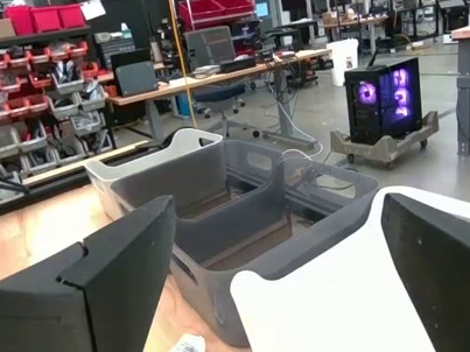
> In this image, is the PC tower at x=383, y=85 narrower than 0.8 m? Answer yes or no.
yes
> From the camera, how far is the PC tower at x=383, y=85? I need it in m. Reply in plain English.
The PC tower at x=383, y=85 is at a depth of 2.24 m.
